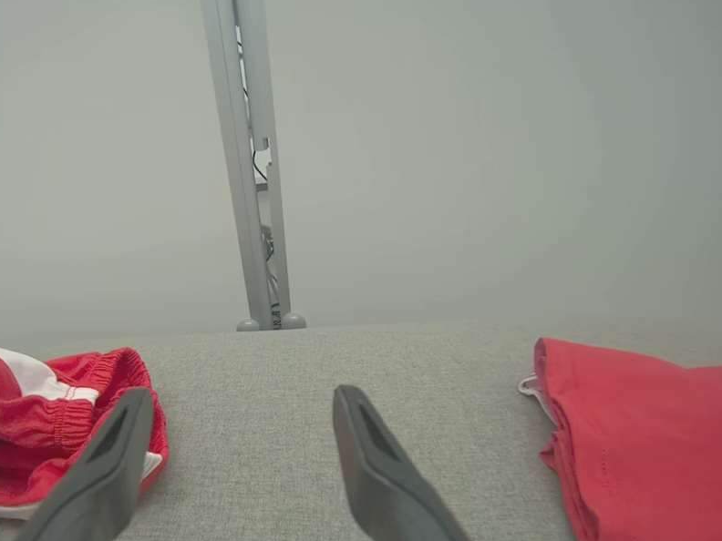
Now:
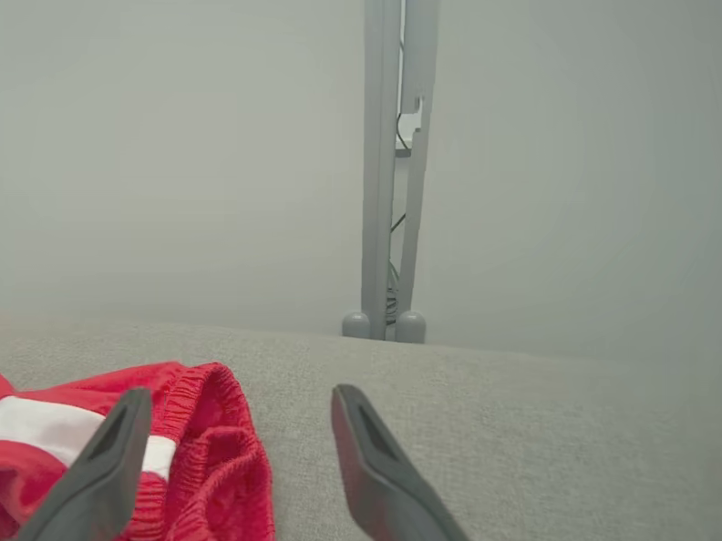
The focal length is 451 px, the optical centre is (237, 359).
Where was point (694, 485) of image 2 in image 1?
[455, 383]
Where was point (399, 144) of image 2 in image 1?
[259, 178]
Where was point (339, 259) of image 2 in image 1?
[225, 275]
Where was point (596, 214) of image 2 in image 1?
[413, 219]
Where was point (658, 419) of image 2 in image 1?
[439, 348]
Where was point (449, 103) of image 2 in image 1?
[290, 142]
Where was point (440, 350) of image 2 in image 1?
[297, 328]
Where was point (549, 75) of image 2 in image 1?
[359, 116]
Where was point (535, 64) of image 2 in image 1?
[348, 108]
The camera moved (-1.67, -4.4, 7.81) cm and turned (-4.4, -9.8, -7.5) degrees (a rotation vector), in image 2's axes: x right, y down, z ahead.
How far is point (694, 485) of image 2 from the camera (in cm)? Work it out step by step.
In image 1: (455, 383)
Lens distortion: too large to triangulate
Depth ≈ 20.6 cm
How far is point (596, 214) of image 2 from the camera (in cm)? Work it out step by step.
In image 1: (413, 219)
Lens distortion: too large to triangulate
Depth ≈ 48.5 cm
